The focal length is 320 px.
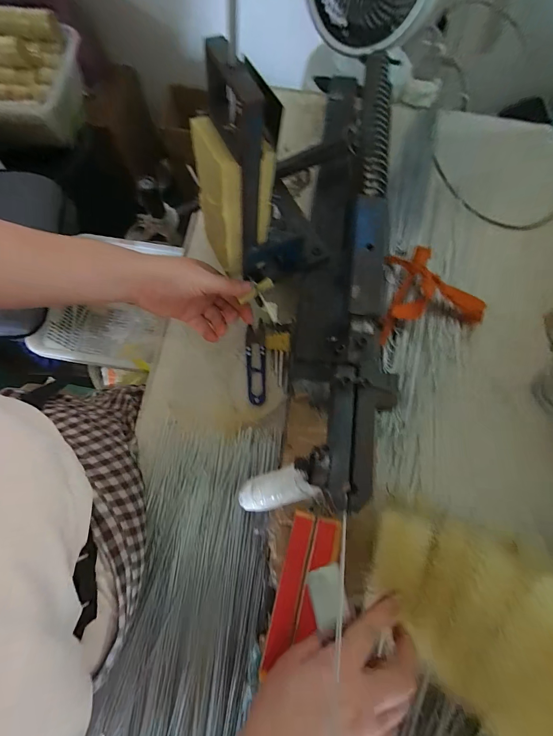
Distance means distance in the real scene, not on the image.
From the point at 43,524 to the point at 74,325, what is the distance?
0.677m

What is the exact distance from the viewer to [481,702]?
0.231 m

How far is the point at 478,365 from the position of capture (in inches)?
17.06

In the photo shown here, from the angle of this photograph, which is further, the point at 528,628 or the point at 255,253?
the point at 255,253

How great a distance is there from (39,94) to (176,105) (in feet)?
2.043

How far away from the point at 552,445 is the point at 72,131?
4.740ft

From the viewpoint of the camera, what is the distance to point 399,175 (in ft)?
1.756

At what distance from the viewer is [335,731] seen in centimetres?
21.5

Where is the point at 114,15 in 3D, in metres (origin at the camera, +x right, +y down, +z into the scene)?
(-0.523, -1.140, 1.039)

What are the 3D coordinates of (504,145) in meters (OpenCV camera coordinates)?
(0.388, -0.379, 0.548)

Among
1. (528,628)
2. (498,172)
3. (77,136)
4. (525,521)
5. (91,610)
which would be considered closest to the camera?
(528,628)

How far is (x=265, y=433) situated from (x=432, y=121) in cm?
60.9

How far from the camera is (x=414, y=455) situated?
392 millimetres

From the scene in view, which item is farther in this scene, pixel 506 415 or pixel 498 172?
pixel 498 172

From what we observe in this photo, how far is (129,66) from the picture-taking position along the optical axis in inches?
46.26

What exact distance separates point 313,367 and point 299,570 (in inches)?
8.20

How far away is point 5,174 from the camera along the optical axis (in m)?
0.731

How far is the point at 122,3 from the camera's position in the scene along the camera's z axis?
1.011 metres

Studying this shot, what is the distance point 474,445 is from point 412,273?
0.779 ft

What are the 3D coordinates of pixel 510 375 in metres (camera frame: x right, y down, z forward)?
(0.311, 0.010, 0.428)

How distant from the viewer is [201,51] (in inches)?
43.93

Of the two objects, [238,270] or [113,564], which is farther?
[238,270]

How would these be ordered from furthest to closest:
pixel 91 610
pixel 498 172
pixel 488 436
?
pixel 498 172 → pixel 488 436 → pixel 91 610
